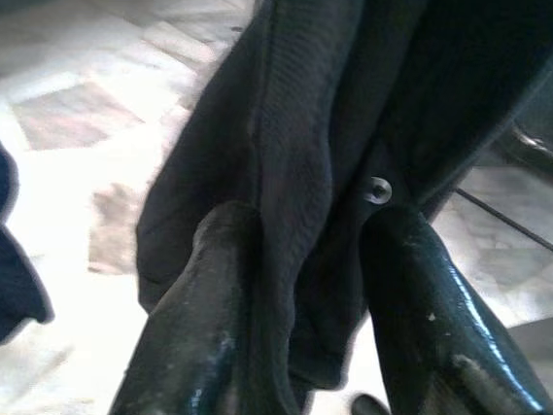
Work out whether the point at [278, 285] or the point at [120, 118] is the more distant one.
The point at [120, 118].
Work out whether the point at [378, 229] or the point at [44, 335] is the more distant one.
The point at [44, 335].
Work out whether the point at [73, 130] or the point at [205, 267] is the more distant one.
The point at [73, 130].
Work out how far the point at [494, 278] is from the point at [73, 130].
111.5 cm.
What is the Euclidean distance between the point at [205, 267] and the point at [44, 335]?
80.7 cm.
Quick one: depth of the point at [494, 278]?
93.6 cm.
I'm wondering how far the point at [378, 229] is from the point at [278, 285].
2.5 cm.
